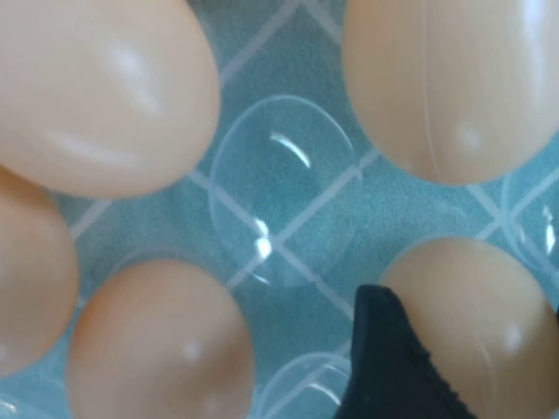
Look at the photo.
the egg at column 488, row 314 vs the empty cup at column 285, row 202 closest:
The egg.
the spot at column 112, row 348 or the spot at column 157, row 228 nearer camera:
The spot at column 112, row 348.
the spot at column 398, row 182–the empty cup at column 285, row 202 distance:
31 mm.
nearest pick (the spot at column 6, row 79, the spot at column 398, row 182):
The spot at column 6, row 79.
